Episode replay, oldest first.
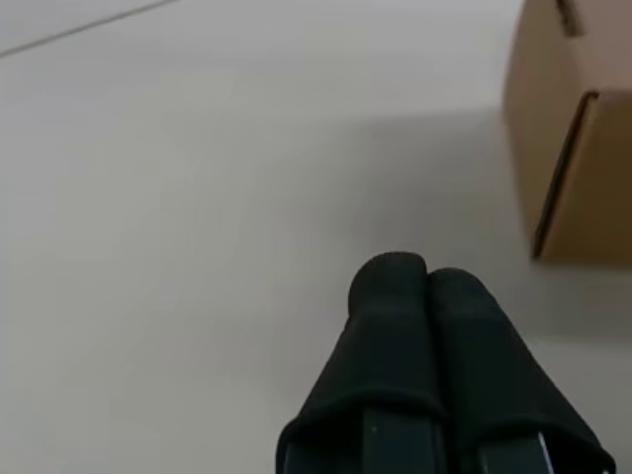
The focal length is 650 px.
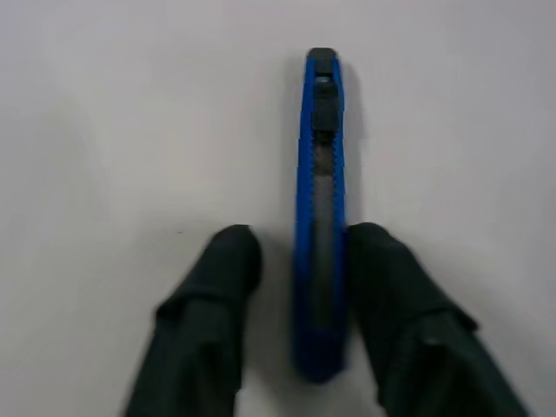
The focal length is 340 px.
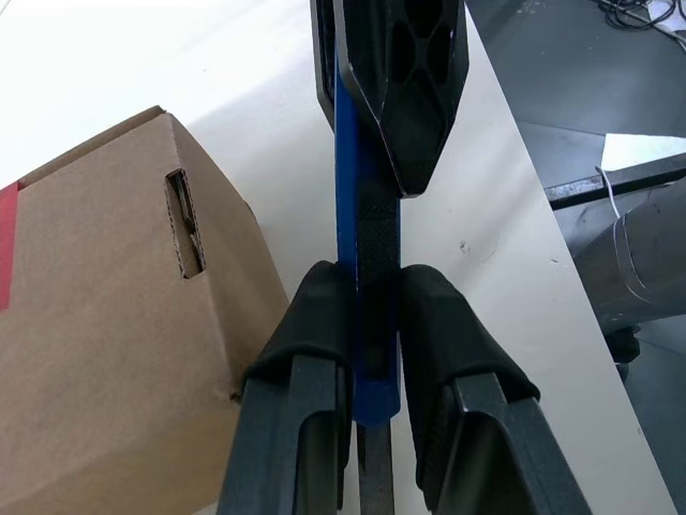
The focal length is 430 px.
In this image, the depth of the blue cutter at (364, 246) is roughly 9.0 cm.
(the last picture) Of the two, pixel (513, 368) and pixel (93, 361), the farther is pixel (93, 361).
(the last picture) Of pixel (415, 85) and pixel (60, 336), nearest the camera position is pixel (415, 85).
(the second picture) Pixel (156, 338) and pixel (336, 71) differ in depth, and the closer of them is pixel (156, 338).
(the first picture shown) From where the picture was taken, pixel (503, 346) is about 7.0 cm away.
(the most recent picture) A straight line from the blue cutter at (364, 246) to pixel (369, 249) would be 0.1 cm long.
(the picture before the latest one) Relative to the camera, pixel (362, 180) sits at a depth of 11.4 cm.
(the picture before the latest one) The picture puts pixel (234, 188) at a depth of 11.7 cm.
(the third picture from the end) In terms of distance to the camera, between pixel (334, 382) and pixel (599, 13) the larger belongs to pixel (599, 13).
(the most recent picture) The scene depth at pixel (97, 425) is 8.9 cm.
